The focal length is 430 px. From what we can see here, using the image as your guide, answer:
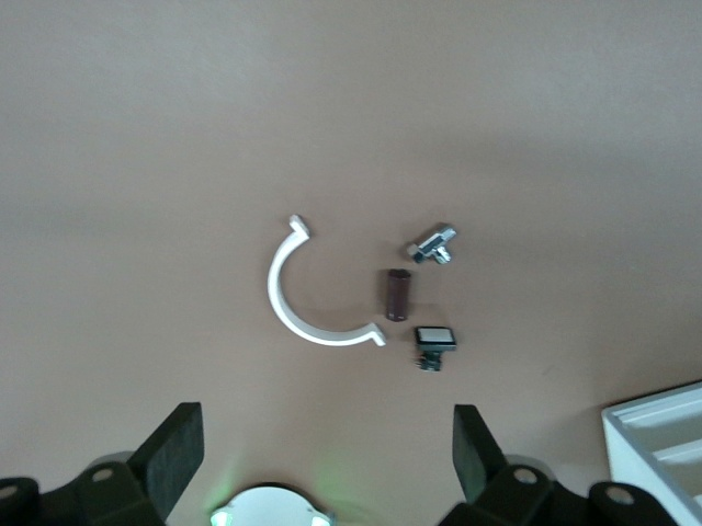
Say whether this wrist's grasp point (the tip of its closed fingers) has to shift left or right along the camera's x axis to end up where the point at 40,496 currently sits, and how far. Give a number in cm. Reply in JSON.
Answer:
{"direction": "left", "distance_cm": 6.6}

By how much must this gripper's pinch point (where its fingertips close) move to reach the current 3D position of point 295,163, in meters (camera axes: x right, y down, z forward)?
(-0.057, -0.181, 0.322)

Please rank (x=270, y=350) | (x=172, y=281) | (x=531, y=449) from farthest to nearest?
1. (x=531, y=449)
2. (x=270, y=350)
3. (x=172, y=281)

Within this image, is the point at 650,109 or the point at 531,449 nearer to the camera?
the point at 650,109

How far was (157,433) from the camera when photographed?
0.126m

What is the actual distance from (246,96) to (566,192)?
1.259 feet

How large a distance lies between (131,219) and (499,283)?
46.3 centimetres

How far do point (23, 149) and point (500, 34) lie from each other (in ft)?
1.764

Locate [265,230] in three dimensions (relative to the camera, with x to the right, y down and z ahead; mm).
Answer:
(-107, -45, 515)

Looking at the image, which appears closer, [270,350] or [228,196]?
[228,196]

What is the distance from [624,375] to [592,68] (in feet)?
1.374

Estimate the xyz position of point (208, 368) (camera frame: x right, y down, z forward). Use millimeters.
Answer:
(-202, 141, 589)

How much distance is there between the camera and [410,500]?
690mm

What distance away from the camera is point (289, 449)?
2.122ft

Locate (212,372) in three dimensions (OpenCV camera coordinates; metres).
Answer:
(-0.199, 0.146, 0.592)

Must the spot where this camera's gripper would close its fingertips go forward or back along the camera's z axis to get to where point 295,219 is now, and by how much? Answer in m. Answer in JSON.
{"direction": "forward", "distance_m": 0.334}

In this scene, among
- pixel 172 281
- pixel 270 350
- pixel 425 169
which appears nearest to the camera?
pixel 425 169

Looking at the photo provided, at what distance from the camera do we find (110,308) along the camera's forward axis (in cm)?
55.2

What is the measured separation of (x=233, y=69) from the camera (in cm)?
44.8

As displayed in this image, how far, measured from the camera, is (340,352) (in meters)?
0.582

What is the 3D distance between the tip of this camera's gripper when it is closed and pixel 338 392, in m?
0.459

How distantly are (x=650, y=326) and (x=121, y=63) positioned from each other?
725 mm

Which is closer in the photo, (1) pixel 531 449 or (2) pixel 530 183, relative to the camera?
(2) pixel 530 183

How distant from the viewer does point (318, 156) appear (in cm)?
48.3

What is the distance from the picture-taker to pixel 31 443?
63.4 cm

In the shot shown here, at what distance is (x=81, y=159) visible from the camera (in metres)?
0.480

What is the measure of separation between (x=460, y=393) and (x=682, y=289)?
323 mm
